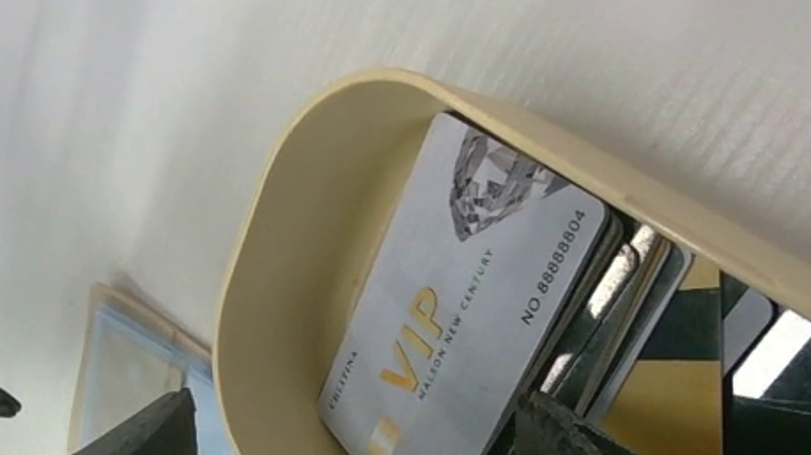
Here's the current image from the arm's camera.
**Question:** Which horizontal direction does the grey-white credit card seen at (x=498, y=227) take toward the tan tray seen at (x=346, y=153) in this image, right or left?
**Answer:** left

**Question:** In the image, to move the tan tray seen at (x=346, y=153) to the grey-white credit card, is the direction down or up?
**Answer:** down

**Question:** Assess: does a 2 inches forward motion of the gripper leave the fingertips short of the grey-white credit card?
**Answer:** no

